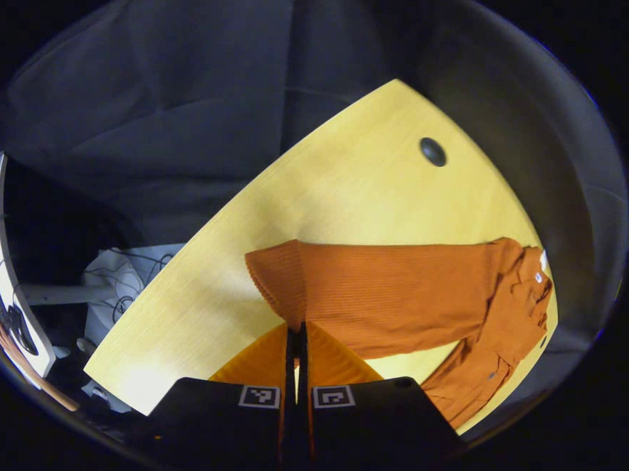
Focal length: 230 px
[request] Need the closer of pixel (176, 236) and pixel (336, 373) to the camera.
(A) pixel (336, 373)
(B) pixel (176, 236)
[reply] A
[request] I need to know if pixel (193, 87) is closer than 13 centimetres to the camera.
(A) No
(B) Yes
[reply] A
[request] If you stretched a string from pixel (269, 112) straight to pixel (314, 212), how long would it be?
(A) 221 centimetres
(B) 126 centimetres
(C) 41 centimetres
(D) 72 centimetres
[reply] C
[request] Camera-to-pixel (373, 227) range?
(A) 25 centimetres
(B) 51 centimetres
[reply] A
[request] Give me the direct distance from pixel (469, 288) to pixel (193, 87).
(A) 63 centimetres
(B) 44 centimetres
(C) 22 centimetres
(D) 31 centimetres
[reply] A
